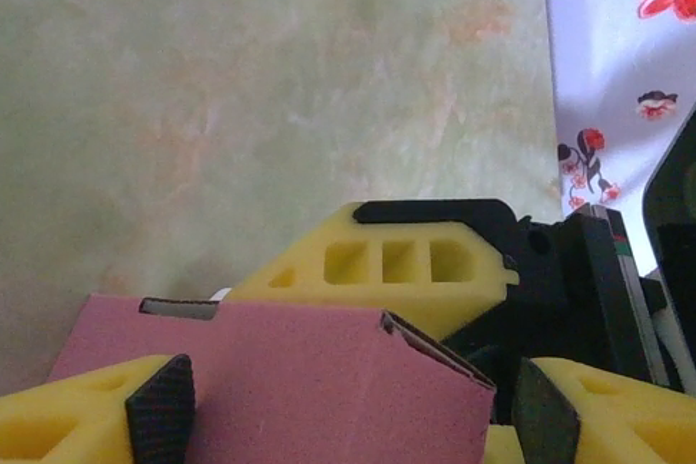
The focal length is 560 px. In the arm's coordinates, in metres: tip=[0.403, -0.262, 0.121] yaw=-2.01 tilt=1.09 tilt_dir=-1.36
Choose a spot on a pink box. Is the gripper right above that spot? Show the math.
Pink box: at (335, 413)
Spot straight below the gripper: (154, 311)
Gap right in the image ~ -0.013 m, ignoring height (the point only appears right of the landing spot because of the viewpoint)
Gap up in the image ~ -0.006 m
Image right, in the arm's axes = (cos(yaw), sin(yaw)) = (cos(-2.01), sin(-2.01)) = (-0.425, -0.905)
Image up, in the arm's axes = (-sin(yaw), cos(yaw)) = (0.905, -0.425)
Move = gap right * image right + gap up * image up = -0.013 * (-0.425, -0.905) + (-0.006) * (0.905, -0.425) = (0.000, 0.014) m
Goal = tip + move = (0.403, -0.262) + (0.000, 0.014) = (0.403, -0.248) m
Distance to move = sqrt(0.000**2 + 0.014**2) = 0.014 m
Lined up (within 0.02 m)? 0.014 < 0.02, so yes
